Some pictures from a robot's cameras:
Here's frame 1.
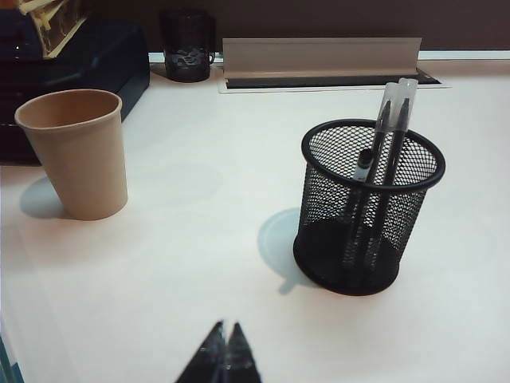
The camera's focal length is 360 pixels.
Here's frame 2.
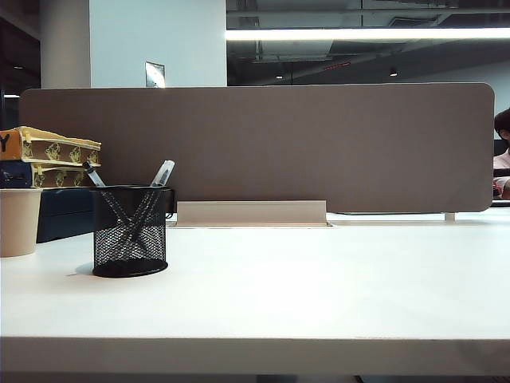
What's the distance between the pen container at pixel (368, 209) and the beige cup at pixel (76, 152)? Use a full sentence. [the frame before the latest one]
The beige cup at pixel (76, 152) lies at a distance from the pen container at pixel (368, 209) of about 21.3cm.

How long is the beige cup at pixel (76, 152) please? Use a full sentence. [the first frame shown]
Physically, the beige cup at pixel (76, 152) is about 10.8cm in length.

